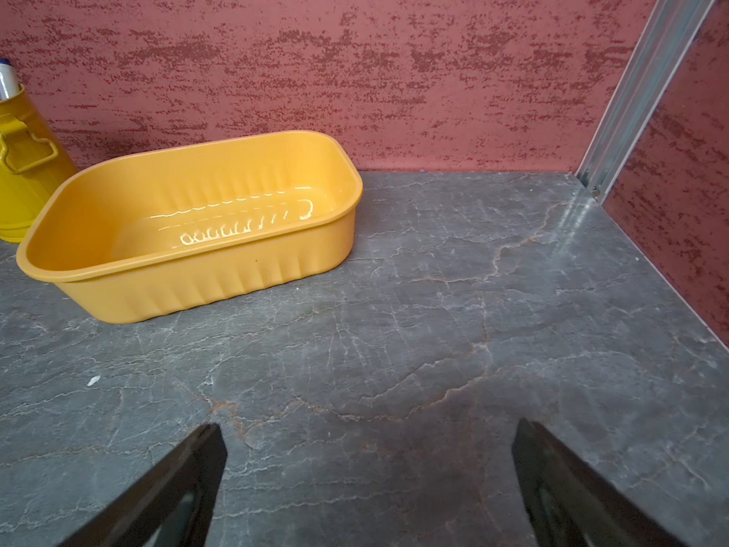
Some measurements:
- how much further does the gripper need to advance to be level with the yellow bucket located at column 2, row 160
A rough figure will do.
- Something like 8 in.
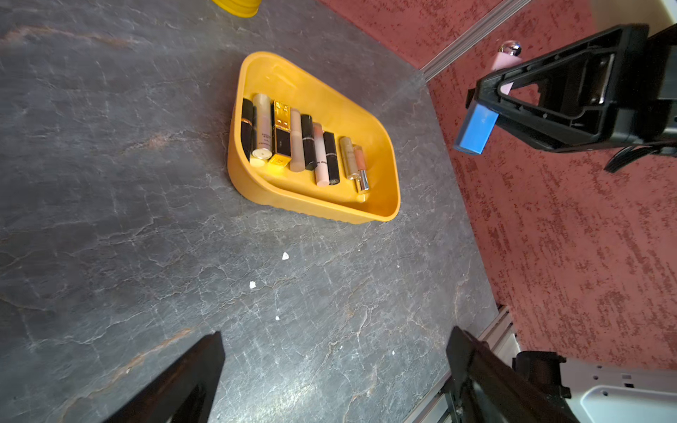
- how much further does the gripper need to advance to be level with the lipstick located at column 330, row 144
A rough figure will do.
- Something like 12 in.
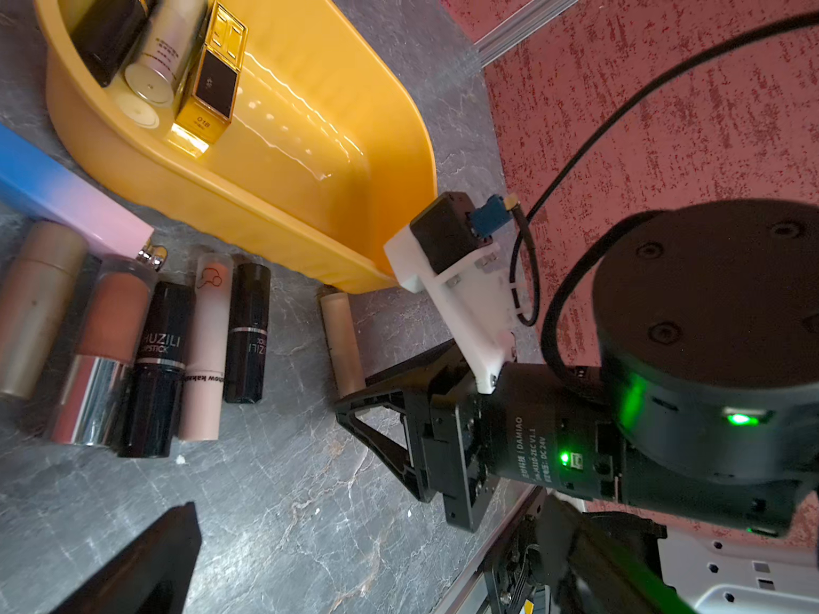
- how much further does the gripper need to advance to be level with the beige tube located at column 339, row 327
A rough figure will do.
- Something like 7 in.
